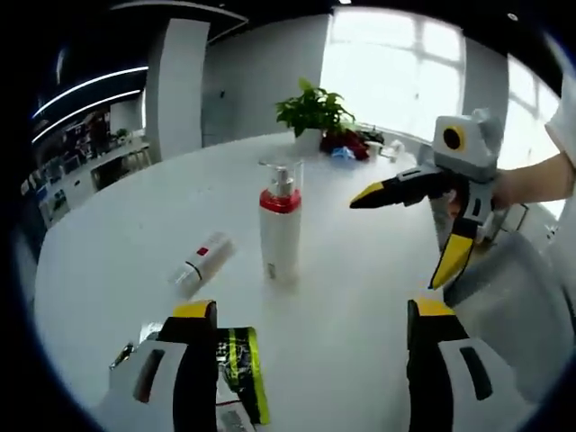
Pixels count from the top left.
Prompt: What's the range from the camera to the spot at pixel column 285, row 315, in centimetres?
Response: 21.3 cm.

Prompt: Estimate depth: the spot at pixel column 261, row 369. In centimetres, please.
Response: 15.1 cm.

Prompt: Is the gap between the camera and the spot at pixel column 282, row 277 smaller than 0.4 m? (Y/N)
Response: Y.

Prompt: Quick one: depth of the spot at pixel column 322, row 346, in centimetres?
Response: 18.2 cm.

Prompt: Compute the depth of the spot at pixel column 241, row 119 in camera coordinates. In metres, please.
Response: 2.461 m.

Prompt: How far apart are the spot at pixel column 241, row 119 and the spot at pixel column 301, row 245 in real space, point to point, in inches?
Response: 111.5 in.

